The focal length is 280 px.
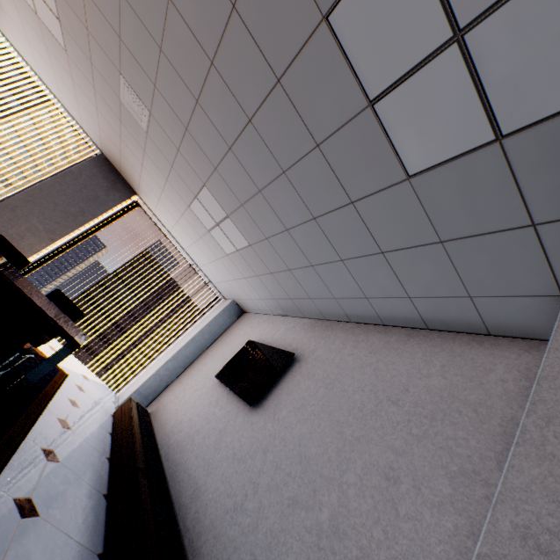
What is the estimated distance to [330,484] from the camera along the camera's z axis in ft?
6.54

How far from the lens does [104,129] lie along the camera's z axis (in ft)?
15.9

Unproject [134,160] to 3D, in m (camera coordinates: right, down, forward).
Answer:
(-2.48, -2.05, 4.83)

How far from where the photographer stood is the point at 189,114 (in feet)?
9.57

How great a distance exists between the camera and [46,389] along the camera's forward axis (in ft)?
11.5

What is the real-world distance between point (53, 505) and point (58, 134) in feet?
278

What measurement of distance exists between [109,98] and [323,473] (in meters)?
5.14

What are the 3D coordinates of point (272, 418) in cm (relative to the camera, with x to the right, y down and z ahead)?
(-8, 145, 295)

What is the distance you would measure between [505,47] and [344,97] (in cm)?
80

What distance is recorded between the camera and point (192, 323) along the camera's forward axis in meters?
6.85

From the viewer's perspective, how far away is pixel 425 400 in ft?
6.80

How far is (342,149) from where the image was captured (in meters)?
1.98

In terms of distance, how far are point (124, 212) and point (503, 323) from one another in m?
6.87

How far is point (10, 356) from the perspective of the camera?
202cm

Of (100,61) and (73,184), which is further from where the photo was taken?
(73,184)

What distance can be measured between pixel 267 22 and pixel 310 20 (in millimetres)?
333

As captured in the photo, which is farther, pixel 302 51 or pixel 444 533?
pixel 302 51

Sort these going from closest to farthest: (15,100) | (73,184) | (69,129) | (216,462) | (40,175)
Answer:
(216,462)
(73,184)
(15,100)
(69,129)
(40,175)

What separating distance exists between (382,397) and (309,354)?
1.27m

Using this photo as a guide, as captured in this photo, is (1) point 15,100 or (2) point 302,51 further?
(1) point 15,100

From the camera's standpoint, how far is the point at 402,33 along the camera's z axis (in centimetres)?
135

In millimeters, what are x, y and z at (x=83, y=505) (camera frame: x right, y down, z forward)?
(-1670, 1918, 2386)

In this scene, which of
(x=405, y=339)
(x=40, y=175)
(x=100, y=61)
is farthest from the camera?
(x=40, y=175)
